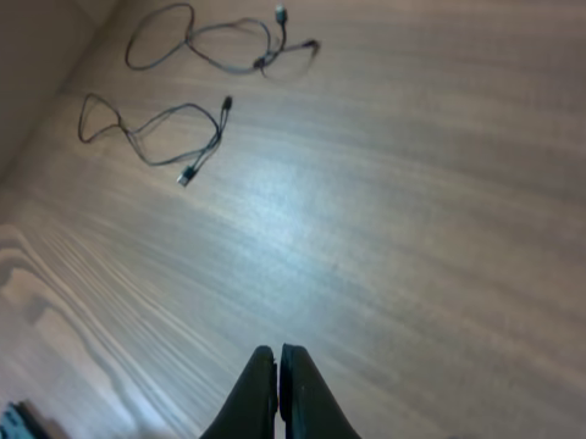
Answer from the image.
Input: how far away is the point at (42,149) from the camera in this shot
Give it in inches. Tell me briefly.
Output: In this image, the depth of the point at (42,149) is roughly 29.8 inches.
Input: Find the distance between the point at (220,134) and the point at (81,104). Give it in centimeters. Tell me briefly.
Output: The point at (220,134) and the point at (81,104) sit about 37.2 centimeters from each other.
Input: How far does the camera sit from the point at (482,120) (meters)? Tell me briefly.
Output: From the lens, the point at (482,120) is about 0.431 meters away.
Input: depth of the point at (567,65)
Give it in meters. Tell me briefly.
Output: The z-distance from the camera to the point at (567,65) is 0.417 meters.
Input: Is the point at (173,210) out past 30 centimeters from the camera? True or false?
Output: True
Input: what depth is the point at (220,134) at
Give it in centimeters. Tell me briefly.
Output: Seen from the camera, the point at (220,134) lies at a depth of 57.8 centimeters.
